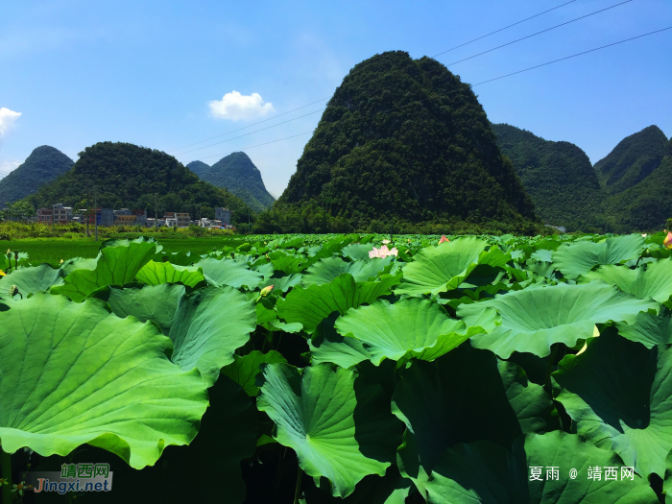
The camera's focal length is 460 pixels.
1. Give the true size of the lotus leaf located at <556, 317> along its longest axis. Report lengths in metres. Answer in JSON.
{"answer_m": 0.508}
2. Camera-to-lotus leaf located at <556, 317> range? Report lengths in metres. Answer in JSON.
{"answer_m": 1.298}
